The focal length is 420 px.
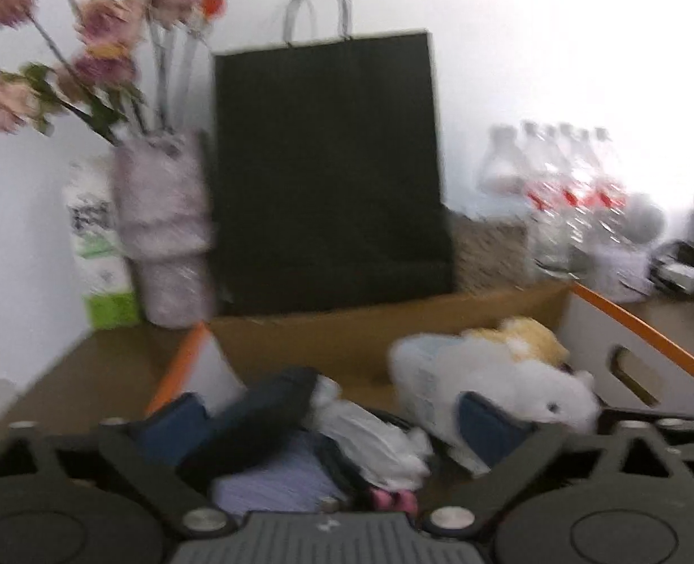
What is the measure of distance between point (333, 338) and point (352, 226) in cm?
16.9

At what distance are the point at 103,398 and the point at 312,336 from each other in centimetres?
22.0

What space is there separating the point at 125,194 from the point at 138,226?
4.5 cm

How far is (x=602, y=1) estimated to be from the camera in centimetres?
47.3

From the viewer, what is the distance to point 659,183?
0.566 m

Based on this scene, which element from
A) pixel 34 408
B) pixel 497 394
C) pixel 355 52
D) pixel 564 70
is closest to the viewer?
pixel 497 394

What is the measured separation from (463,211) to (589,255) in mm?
182

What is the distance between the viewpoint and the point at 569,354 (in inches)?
13.31

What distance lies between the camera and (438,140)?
43.4cm

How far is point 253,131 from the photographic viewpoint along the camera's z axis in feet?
1.453

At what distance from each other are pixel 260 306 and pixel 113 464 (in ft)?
1.410

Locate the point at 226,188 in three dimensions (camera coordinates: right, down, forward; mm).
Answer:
(-136, -107, 459)

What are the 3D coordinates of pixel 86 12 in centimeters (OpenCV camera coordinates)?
(-25.2, -26.8, 29.2)

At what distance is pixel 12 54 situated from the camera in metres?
0.473

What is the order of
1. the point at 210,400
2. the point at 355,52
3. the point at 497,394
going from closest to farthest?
the point at 497,394 < the point at 210,400 < the point at 355,52

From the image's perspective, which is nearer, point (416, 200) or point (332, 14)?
point (416, 200)

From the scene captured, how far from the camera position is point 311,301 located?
19.41 inches

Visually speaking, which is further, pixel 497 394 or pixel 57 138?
pixel 57 138

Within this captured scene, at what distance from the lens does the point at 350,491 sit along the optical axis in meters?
0.180

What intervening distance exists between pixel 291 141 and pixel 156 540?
1.456 feet

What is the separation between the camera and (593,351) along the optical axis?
30.7cm

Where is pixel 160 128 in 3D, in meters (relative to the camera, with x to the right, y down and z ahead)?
(-0.212, -0.179, 0.430)

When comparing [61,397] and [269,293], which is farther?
[269,293]
